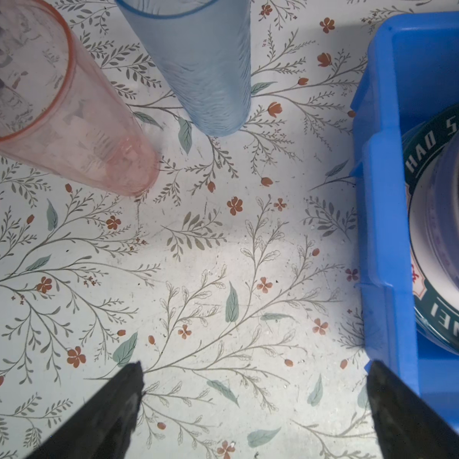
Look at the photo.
**Which direction, up or down in its own view, must the hand go to point right at the blue tumbler?**
up

**How far in the gripper's pointing direction does the blue tumbler lie beyond the fingertips in millimeters? Digits only.**
114

**How far do I need to slide sideways to line up with the blue tumbler in millimeters? Digits only. Use signs: + is right.**
-30

